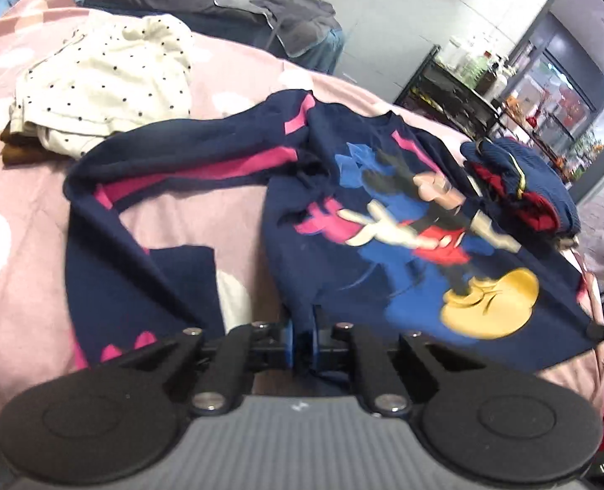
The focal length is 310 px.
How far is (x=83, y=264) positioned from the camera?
0.168 m

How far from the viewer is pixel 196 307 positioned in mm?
193

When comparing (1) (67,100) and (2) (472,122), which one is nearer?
(1) (67,100)

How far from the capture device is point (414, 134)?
528mm

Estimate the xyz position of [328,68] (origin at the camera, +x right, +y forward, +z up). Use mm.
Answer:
(106, 1087, 697)

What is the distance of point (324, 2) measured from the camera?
3.535 ft

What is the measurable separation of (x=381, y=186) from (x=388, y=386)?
337 millimetres

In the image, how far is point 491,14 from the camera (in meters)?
0.982

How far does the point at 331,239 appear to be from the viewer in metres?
0.281

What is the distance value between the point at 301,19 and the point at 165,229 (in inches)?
37.19

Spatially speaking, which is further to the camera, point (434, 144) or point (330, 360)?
point (434, 144)

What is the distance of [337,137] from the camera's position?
0.417 meters

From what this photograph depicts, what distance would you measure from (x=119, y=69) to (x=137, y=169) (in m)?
0.143

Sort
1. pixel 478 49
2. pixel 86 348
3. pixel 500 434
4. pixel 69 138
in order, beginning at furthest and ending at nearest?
pixel 478 49, pixel 69 138, pixel 86 348, pixel 500 434

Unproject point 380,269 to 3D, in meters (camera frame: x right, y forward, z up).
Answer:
(0.071, 0.276, -0.022)

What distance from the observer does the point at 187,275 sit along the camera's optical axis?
0.202m

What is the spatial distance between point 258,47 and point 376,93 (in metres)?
0.849

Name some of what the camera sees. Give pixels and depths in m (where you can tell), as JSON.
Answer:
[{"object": "dark sofa", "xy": [212, 23], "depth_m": 0.804}, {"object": "cream dotted garment", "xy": [104, 90], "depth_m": 0.235}, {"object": "pink spotted bedcover", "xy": [16, 286]}, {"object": "navy cartoon-mouse sweatshirt", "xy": [400, 261], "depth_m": 0.291}]
